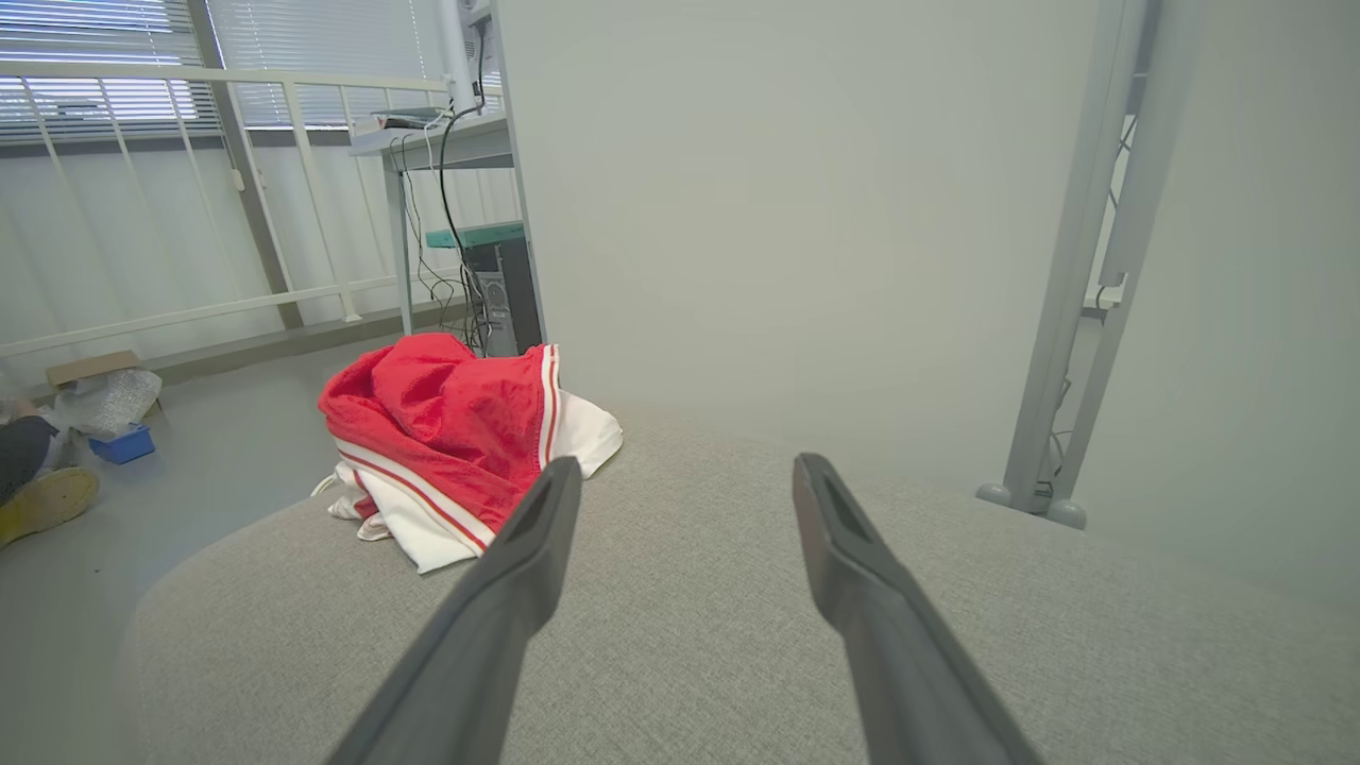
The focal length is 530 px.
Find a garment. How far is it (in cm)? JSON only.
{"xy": [447, 436], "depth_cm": 37.0}
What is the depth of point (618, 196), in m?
0.925
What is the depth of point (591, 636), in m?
0.280
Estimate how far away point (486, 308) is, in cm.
196.8
